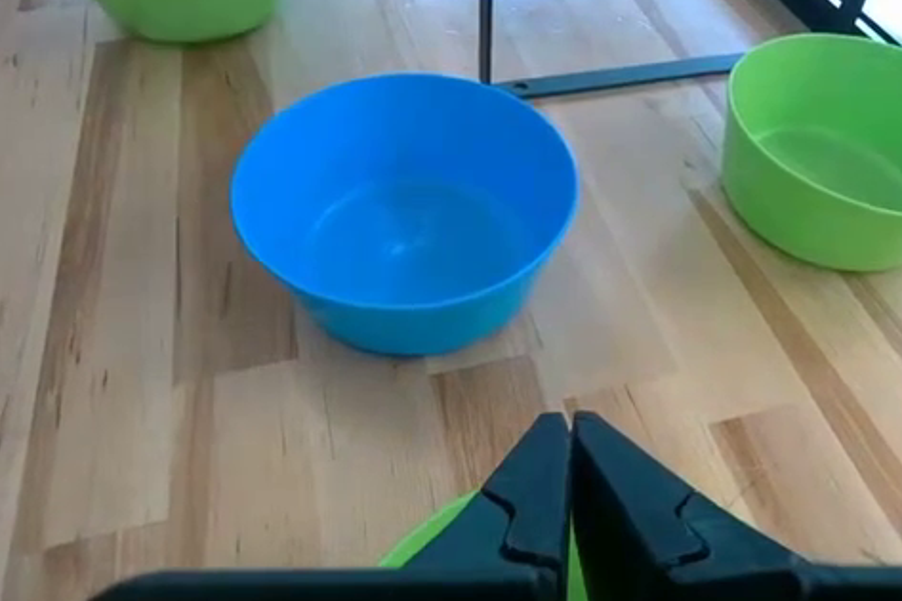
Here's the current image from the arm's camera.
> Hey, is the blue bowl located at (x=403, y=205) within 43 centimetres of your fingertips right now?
yes
